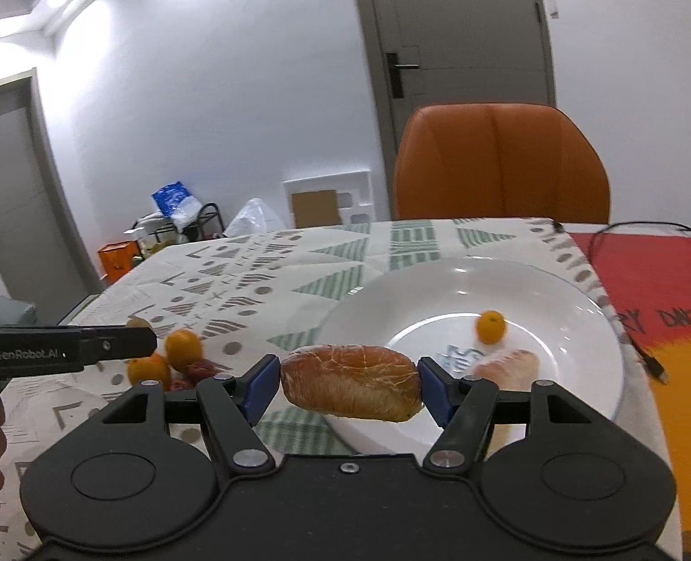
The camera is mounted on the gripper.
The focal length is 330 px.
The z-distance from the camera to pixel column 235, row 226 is 1.67m.
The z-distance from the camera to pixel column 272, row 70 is 1.43m.
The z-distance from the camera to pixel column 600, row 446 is 0.05m.
